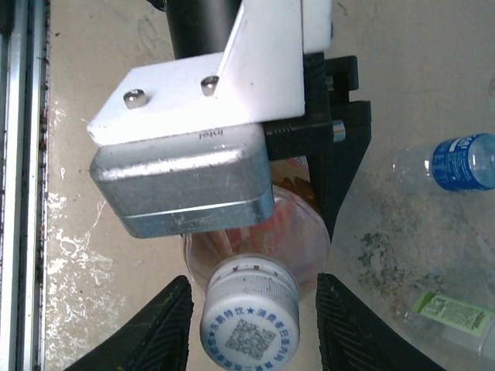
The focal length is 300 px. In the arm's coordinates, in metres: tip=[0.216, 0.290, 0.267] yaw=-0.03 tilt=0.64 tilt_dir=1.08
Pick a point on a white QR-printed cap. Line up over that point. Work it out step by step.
White QR-printed cap: pixel (250, 321)
Going straight down, the gripper lands at: (252, 286)
Offset right in the picture ≈ -0.004 m
Offset up in the picture ≈ -0.008 m
Picture right, in the arm's axes = (cos(yaw), sin(yaw)) = (cos(-0.03), sin(-0.03)) = (1.000, -0.030)
Picture up, in the arm's axes = (-sin(yaw), cos(yaw)) = (0.030, 1.000)
Move = offset right × picture right + offset up × picture up = -0.004 × (1.000, -0.030) + (-0.008) × (0.030, 1.000) = (-0.004, -0.008) m
Goal = tip + move = (0.216, 0.290) + (-0.004, -0.008) = (0.212, 0.282) m
Distance to move = √((-0.004)² + (-0.008)²) = 0.009 m
Lined up to begin with (within 0.02 m)? 0.009 < 0.02, so yes
